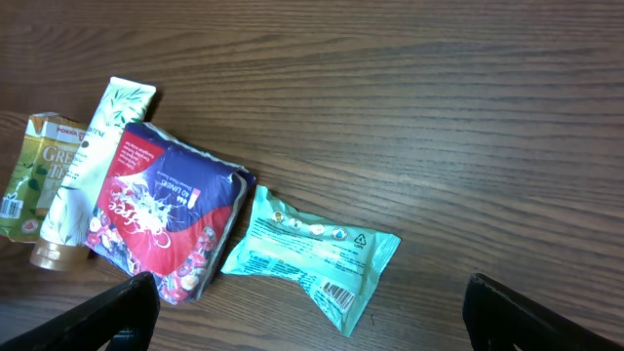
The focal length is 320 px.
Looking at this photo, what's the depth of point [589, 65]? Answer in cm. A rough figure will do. Estimated at 24 cm.
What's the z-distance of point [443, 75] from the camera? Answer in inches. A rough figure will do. Roughly 11 in from the viewpoint.
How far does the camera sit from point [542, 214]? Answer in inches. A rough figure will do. Around 9 in.
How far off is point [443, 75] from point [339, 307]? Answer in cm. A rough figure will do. ~21 cm
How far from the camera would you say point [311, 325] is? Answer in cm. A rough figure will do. Its depth is about 28 cm.
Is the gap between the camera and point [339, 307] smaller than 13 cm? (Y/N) N.
